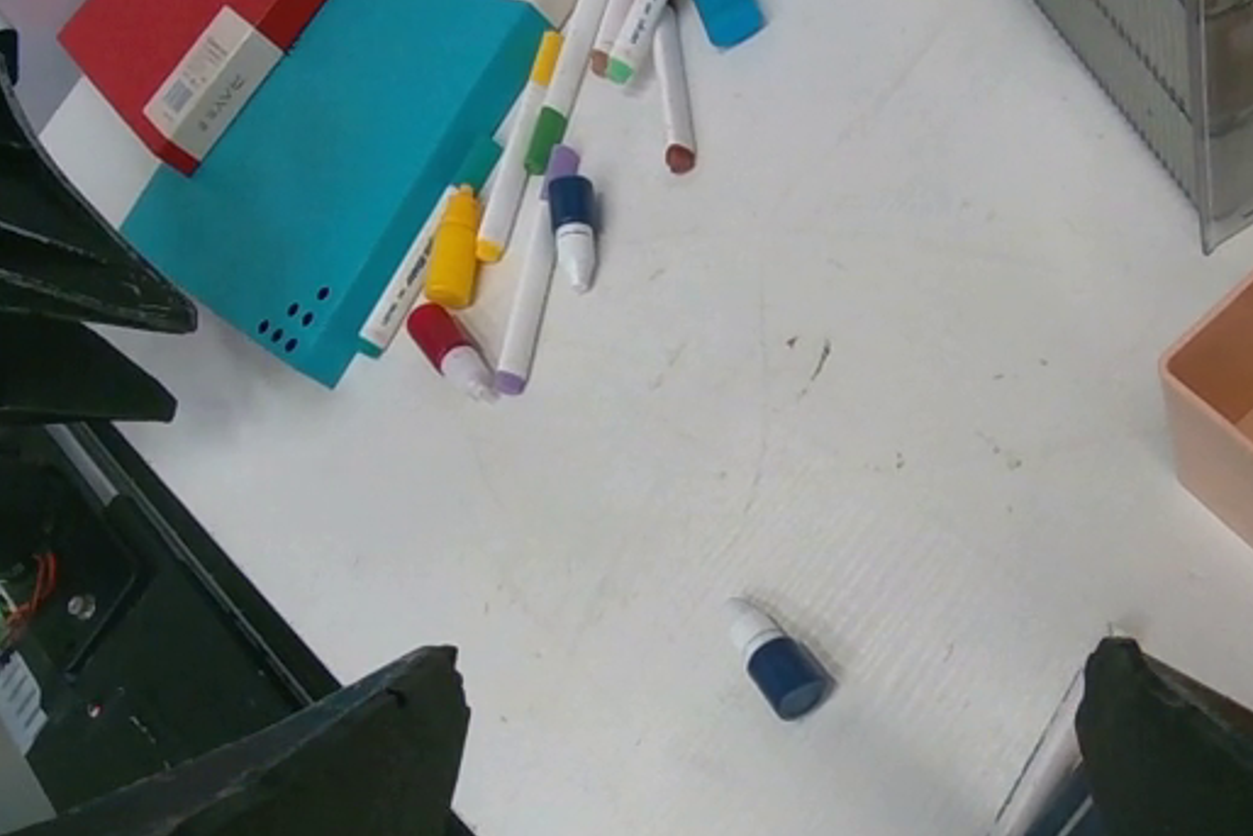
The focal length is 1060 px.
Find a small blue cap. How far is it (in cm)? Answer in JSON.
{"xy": [788, 673], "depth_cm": 36.2}
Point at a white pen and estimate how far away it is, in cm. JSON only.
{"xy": [681, 145], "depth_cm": 45.9}
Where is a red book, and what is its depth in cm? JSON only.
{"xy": [179, 35], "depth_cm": 62.4}
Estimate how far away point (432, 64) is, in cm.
52.7
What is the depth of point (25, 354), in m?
0.465
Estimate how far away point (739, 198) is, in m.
0.450
